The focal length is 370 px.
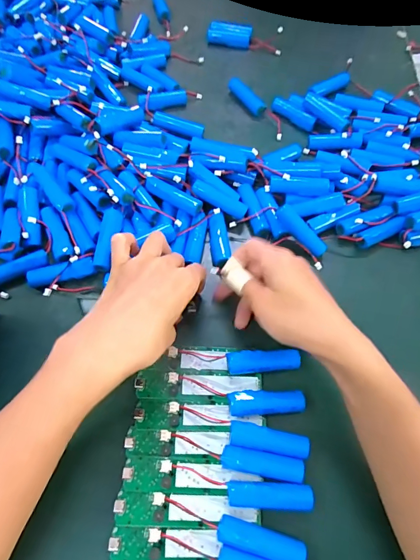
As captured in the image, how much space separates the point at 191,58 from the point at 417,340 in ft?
1.662

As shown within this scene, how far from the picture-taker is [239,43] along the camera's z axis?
0.581 metres

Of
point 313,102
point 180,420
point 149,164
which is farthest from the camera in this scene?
point 313,102

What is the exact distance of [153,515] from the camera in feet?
0.962

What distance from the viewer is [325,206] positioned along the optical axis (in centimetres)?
41.5

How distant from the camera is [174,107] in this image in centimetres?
51.7

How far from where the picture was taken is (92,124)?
0.431 m

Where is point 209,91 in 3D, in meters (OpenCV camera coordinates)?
(-0.001, -0.273, 0.535)

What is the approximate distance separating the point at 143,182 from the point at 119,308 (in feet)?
0.615

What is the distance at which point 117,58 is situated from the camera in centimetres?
55.0

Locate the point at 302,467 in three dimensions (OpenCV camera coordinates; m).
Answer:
(0.076, 0.153, 0.303)

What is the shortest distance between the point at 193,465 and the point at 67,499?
4.45 inches

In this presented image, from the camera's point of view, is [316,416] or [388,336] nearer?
[316,416]

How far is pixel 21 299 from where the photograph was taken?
1.266 ft

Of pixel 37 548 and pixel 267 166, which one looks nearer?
pixel 37 548

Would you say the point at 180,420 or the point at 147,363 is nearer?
the point at 147,363

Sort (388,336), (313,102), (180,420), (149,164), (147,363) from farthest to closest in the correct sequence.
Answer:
(313,102)
(149,164)
(388,336)
(180,420)
(147,363)

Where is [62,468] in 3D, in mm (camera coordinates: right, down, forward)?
(-130, 166, 326)

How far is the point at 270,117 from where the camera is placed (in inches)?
20.04

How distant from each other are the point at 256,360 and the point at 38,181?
31.5cm

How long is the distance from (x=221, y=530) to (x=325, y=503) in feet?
0.299

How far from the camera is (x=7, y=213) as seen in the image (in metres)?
0.414

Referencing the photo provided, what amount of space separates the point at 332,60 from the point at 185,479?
609 millimetres
